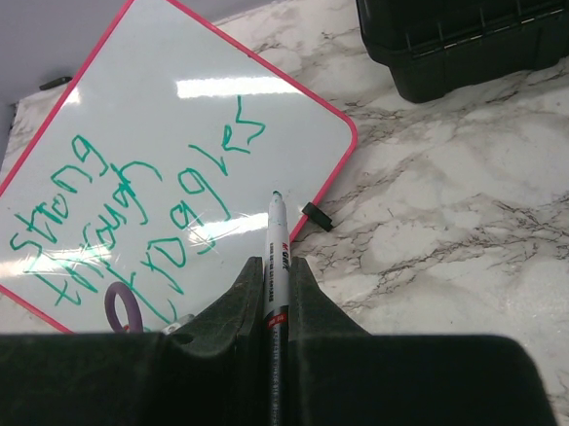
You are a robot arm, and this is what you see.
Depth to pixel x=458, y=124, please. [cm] 38.8cm
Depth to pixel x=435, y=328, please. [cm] 34.0cm
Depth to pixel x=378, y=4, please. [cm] 29.2cm
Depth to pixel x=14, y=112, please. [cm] 80.7cm
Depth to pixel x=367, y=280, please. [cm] 37.9cm
